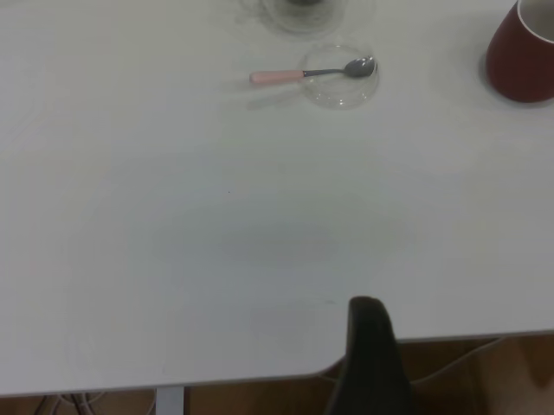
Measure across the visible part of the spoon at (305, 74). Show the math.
Real size ≈ 13.5 cm
Edges: (251, 82), (376, 65)
Apparent size = √((376 − 251)² + (82 − 65)²) = 126 px
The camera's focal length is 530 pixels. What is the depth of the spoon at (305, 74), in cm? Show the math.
Distance from the camera = focal length × real size / apparent size = 530 × 13.5 / 126 = 56.8 cm
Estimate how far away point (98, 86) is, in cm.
56.8
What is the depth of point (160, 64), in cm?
58.1
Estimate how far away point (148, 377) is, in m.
0.438
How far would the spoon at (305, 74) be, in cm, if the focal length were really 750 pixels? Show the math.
Distance from the camera = focal length × real size / apparent size = 750 × 13.5 / 126 = 80.4 cm
